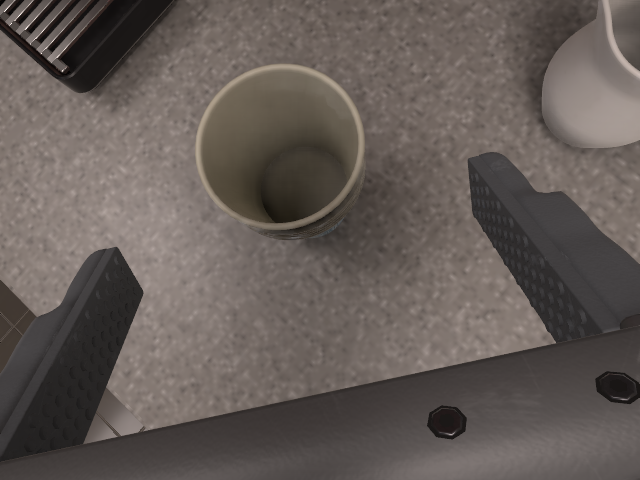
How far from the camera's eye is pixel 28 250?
35.6 centimetres

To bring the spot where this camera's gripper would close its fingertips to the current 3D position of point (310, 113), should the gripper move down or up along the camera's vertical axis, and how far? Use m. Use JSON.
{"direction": "up", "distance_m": 0.066}

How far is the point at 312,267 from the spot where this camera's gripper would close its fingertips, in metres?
0.18

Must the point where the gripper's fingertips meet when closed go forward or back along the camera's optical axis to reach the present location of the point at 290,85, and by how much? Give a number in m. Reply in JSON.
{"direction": "forward", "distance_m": 0.086}

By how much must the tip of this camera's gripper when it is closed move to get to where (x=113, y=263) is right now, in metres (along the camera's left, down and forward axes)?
(0.055, 0.011, -0.005)

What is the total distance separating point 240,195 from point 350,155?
64 millimetres

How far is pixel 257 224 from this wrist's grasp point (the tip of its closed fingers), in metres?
0.07

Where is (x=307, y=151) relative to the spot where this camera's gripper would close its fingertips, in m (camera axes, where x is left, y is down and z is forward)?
(0.000, -0.053, 0.158)

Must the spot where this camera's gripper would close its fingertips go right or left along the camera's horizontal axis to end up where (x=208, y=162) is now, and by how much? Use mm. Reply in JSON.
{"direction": "left", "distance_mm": 45}

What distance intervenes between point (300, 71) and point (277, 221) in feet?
0.35

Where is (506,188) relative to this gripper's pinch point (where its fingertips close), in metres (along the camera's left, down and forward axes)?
(-0.056, -0.010, -0.030)

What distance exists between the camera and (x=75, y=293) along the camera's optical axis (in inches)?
5.31

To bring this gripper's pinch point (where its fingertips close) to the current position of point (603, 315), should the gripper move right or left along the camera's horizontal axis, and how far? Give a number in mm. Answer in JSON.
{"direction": "right", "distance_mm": 57}

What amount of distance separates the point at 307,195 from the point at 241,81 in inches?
3.81

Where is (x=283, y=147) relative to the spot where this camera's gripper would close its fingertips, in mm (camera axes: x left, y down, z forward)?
(15, -55, 153)

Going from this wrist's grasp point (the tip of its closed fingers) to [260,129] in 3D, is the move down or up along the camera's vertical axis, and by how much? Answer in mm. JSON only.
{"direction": "up", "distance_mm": 59}

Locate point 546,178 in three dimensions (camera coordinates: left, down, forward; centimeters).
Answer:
(-15.2, -4.1, 32.5)

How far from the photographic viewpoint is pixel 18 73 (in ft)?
1.23

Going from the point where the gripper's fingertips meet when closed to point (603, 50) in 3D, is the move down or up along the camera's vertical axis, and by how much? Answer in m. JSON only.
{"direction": "up", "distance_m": 0.090}

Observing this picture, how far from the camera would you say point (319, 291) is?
331 mm
